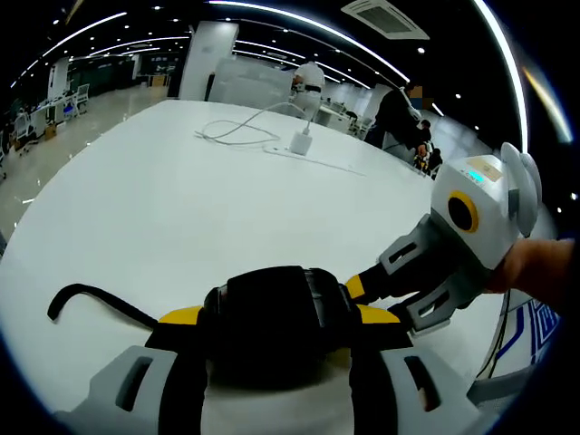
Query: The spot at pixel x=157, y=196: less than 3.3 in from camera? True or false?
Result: false
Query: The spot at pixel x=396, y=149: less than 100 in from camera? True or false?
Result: true
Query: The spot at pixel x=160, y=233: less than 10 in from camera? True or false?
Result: true
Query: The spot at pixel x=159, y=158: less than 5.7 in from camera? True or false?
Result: false
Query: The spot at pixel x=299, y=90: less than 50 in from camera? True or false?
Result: false
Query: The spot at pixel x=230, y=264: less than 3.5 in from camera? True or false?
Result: false
